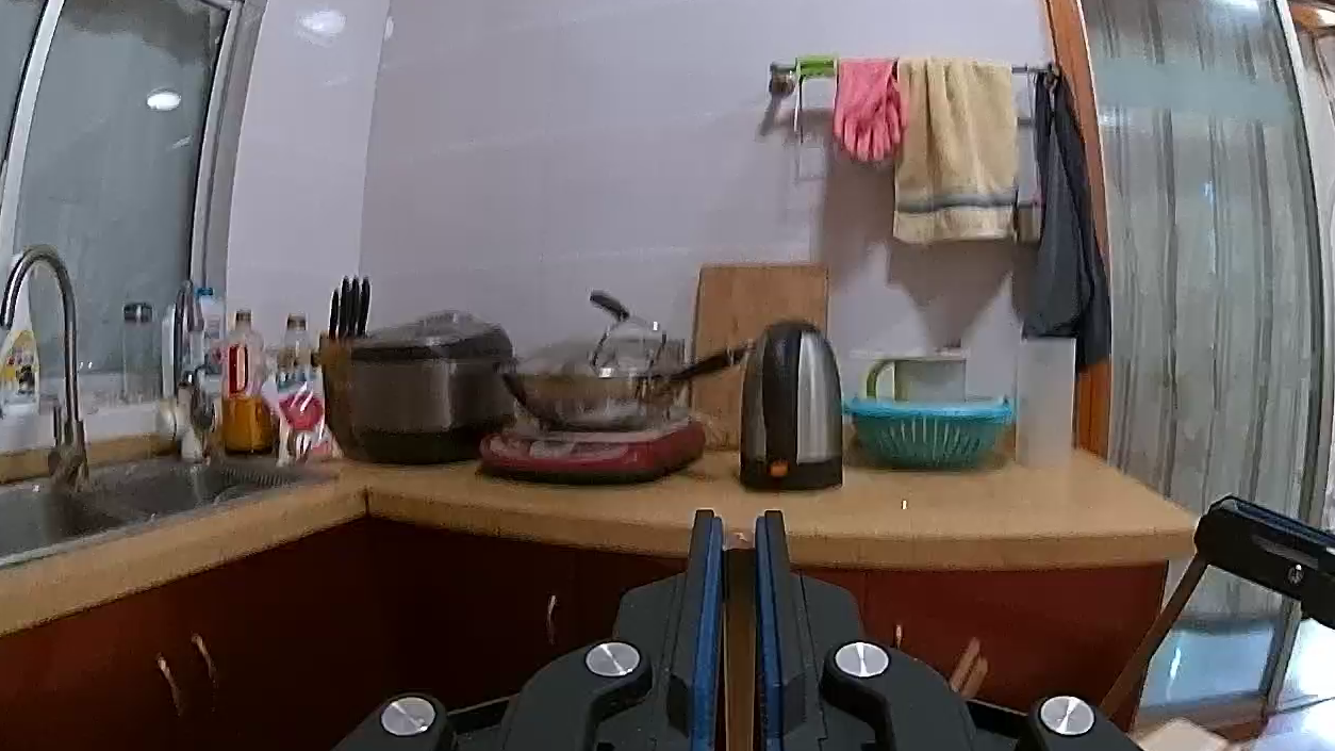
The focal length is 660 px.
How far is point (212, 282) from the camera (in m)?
1.089
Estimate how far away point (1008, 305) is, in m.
1.190
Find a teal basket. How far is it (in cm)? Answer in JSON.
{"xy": [901, 435], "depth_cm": 98.0}
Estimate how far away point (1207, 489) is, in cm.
133.7
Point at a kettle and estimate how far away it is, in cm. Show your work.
Position in the image: (789, 406)
Opposite edges: (790, 321), (790, 488)
Apparent size = 488 - 321 = 167 px
Actual size ≈ 22.3 cm
Distance from the camera = focal length * actual size / apparent size = 660 * 22.3 / 167 = 88.1 cm
